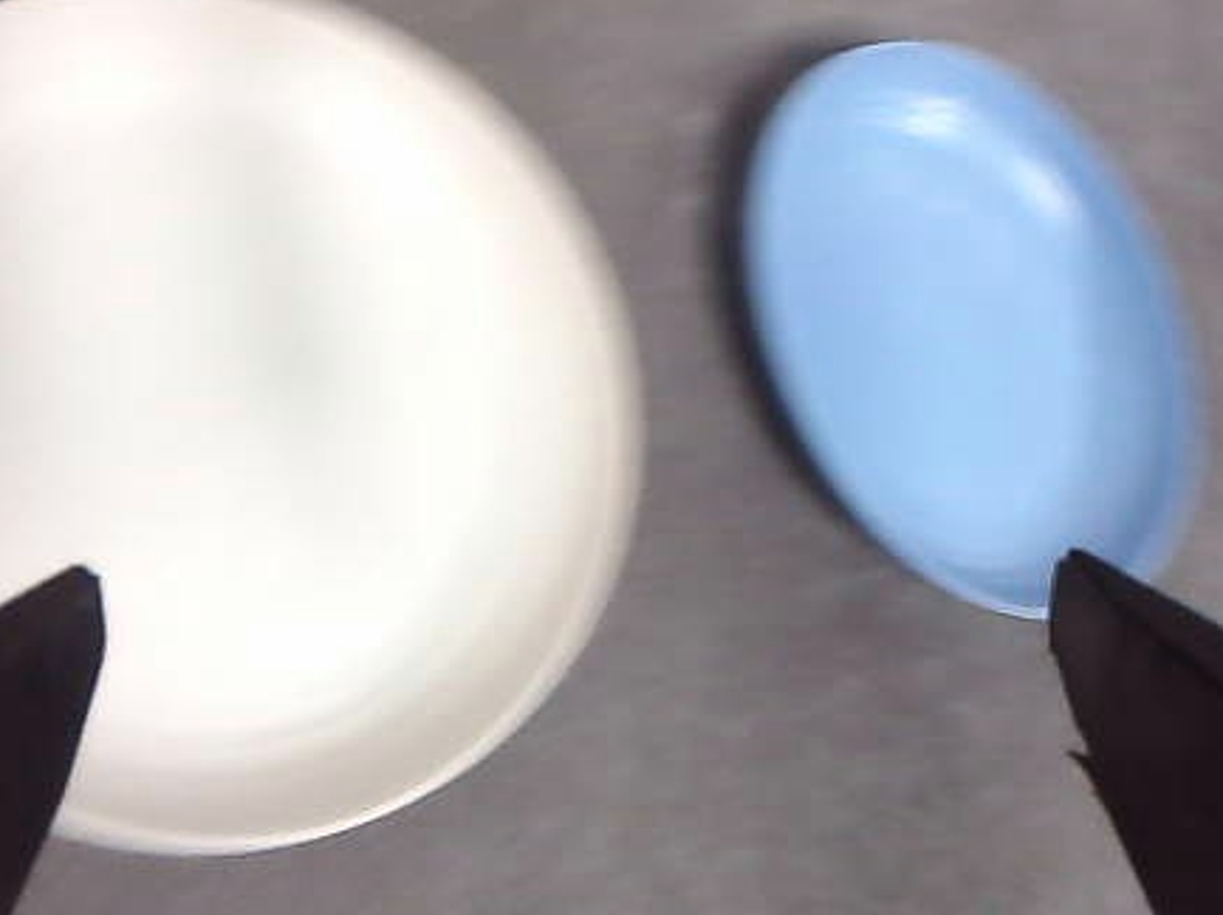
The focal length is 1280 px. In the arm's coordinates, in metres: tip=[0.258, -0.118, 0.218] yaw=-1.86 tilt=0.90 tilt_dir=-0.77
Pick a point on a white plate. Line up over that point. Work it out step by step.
White plate: pixel (182, 402)
Spot straight below the gripper: (146, 737)
Gap right in the picture ≈ -0.002 m
Gap up in the picture ≈ 0.076 m
Picture right, in the arm's axes = (cos(yaw), sin(yaw)) = (cos(-1.86), sin(-1.86)) = (-0.285, -0.958)
Picture up, in the arm's axes = (-sin(yaw), cos(yaw)) = (0.958, -0.285)
Move = gap right × picture right + gap up × picture up = -0.002 × (-0.285, -0.958) + 0.076 × (0.958, -0.285) = (0.073, -0.020) m
New position = tip + move = (0.258, -0.118) + (0.073, -0.020) = (0.331, -0.138) m
Length of the move = √(0.073² + (-0.020)²) = 0.076 m
Lined up before moving (within 0.02 m)? 0.076 ≥ 0.02, so no
